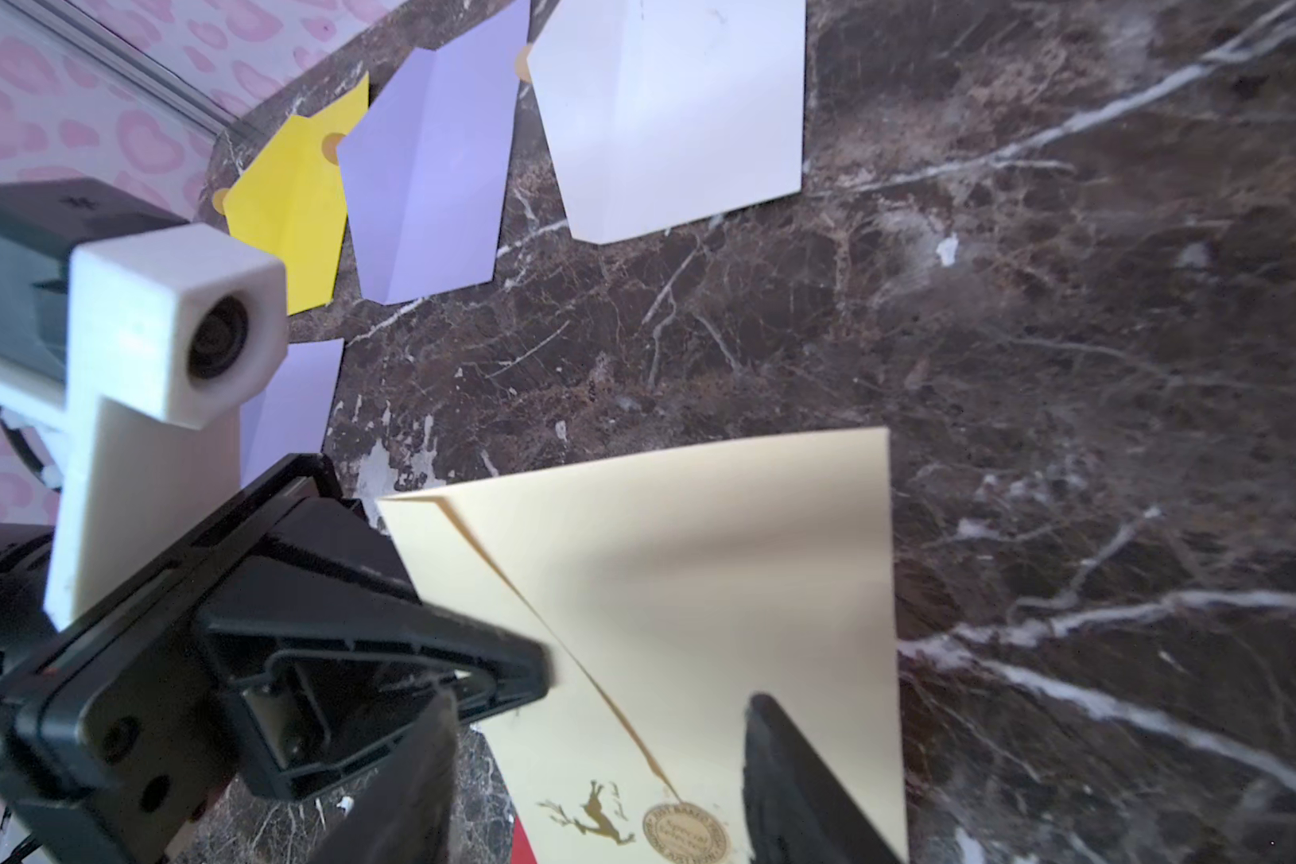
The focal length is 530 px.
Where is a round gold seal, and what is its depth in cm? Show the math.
Position in the image: (683, 838)
Edge pixels: (645, 814), (724, 854)
Size in the image = √((724 - 645)² + (854 - 814)²) = 89 px
Physical size ≈ 2.4 cm
Distance = focal length · physical size / size in the image = 530 · 2.4 / 89 = 14.3 cm
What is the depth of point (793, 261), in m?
0.246
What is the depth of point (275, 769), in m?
0.137
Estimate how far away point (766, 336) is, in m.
0.244
